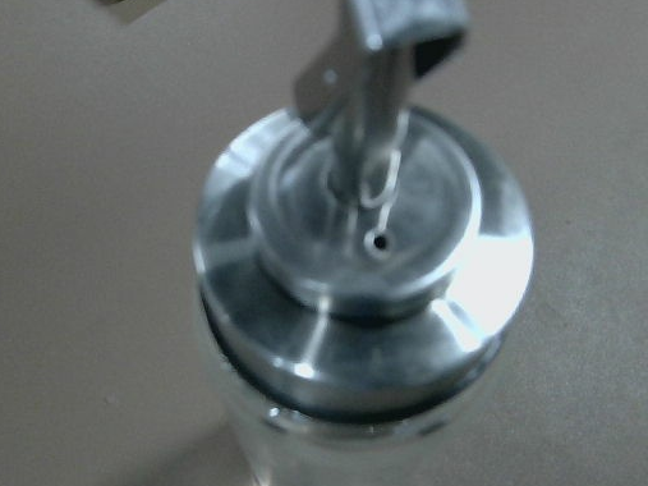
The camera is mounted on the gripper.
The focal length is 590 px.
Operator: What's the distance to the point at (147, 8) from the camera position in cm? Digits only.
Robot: 35.1
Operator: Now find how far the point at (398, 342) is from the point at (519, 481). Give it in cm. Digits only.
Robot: 17.6
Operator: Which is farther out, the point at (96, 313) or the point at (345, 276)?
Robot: point at (96, 313)
